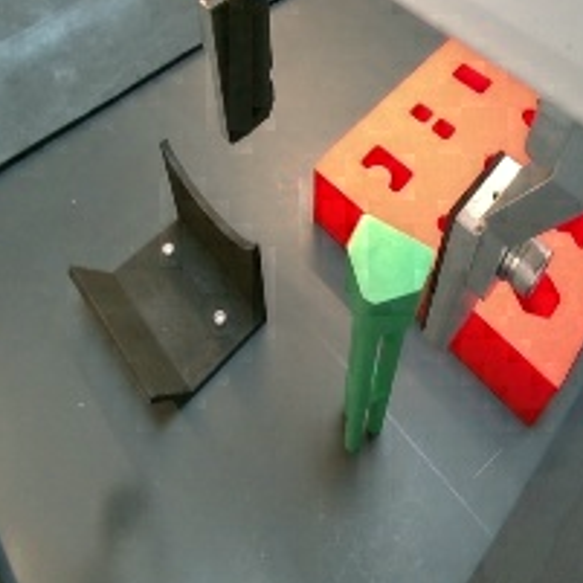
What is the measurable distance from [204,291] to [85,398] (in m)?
0.111

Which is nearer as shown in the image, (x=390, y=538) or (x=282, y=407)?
(x=390, y=538)

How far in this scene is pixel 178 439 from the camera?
338 millimetres

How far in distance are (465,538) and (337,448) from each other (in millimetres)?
98

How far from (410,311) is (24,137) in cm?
43.9

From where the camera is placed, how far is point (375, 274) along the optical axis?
0.212 metres

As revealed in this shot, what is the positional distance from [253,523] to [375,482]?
0.287 feet

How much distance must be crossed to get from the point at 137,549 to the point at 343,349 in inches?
7.22

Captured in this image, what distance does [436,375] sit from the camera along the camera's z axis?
352 mm

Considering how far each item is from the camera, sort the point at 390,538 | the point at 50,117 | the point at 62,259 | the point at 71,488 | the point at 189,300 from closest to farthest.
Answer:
the point at 390,538
the point at 71,488
the point at 189,300
the point at 62,259
the point at 50,117

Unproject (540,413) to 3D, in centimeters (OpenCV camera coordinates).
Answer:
(18.0, 6.6, 31.5)

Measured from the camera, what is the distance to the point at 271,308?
38.7cm

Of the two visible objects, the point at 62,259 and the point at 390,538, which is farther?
the point at 62,259

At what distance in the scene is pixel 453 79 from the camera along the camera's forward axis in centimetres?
43.8

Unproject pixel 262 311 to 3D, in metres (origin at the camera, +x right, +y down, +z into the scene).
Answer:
(-0.023, 0.012, 0.370)

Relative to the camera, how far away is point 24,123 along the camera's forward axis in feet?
1.561

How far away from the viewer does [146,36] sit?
0.526 meters

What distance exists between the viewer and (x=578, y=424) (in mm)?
312

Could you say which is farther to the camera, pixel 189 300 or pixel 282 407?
pixel 189 300

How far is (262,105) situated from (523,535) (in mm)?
254

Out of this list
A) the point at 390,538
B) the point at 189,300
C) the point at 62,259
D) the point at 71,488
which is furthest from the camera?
the point at 62,259

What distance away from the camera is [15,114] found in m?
0.473

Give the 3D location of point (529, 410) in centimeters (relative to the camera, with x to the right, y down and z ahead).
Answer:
(17.4, 6.6, 32.2)
